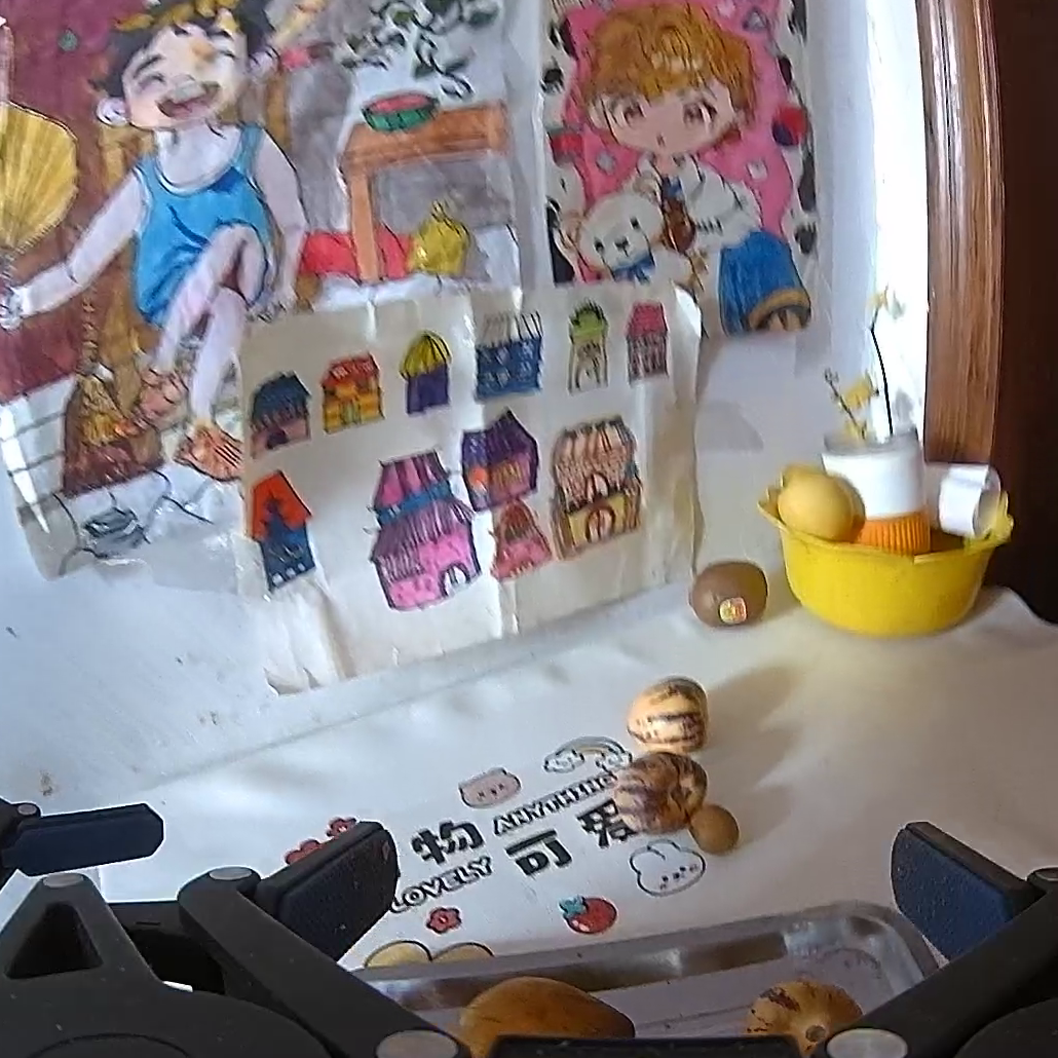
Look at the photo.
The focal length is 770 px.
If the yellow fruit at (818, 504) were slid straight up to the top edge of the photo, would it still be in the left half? no
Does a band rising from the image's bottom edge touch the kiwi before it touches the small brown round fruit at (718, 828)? no
